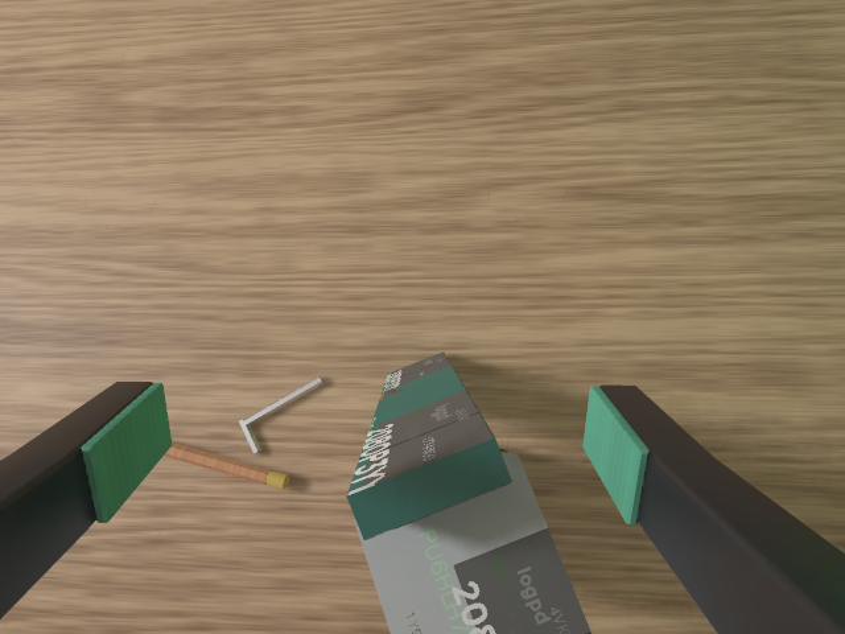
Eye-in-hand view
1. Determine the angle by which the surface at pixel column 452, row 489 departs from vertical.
74 degrees
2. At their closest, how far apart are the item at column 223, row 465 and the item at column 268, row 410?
6mm
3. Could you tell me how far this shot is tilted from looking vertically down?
14 degrees
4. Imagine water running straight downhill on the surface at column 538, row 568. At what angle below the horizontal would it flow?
0 degrees
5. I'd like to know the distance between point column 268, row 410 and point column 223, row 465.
45mm
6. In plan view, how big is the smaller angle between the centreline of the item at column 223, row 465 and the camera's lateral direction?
14 degrees
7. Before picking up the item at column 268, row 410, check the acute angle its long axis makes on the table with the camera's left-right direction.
30 degrees
